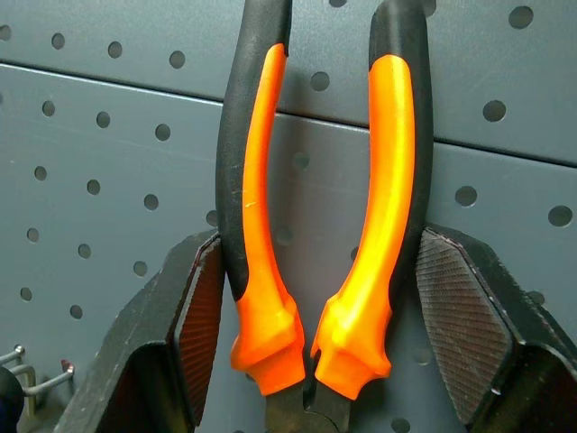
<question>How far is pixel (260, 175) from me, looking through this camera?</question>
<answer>0.087m</answer>
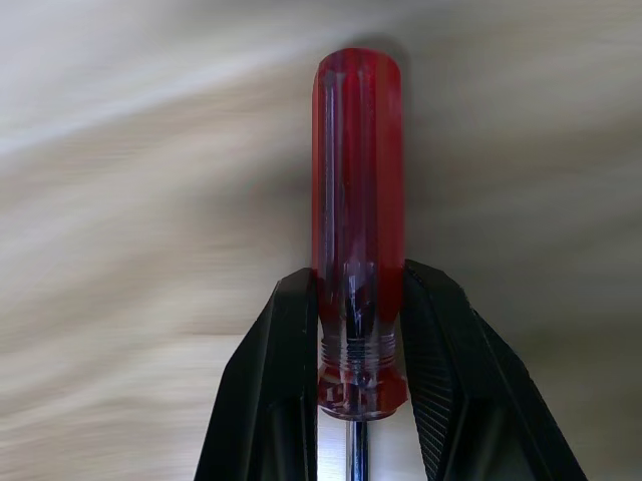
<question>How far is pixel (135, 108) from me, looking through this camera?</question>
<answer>0.116m</answer>
